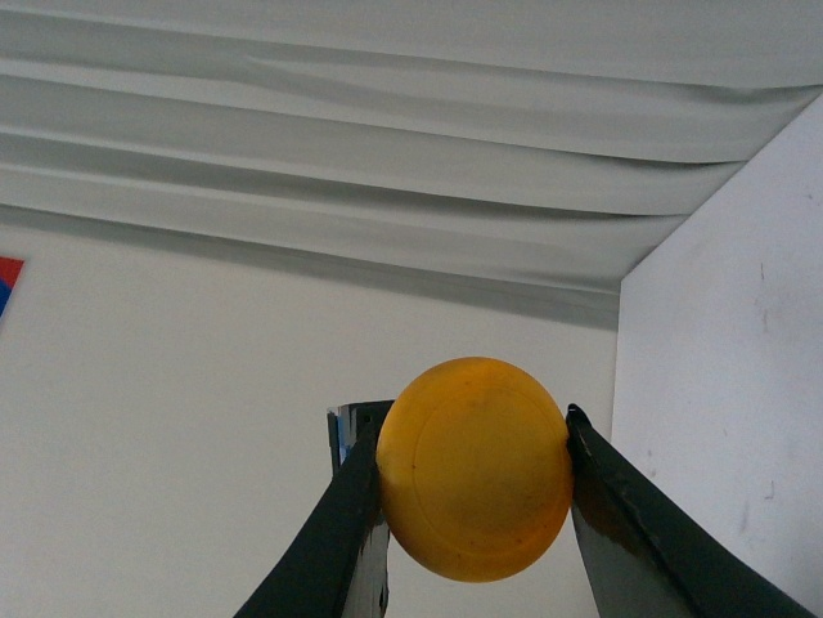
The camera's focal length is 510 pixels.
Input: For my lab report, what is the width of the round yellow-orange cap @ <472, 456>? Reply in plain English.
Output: The real-world width of the round yellow-orange cap @ <472, 456> is close to 3.3 cm.
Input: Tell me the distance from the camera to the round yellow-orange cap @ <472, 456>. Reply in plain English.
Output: The depth at the round yellow-orange cap @ <472, 456> is 8.6 cm.
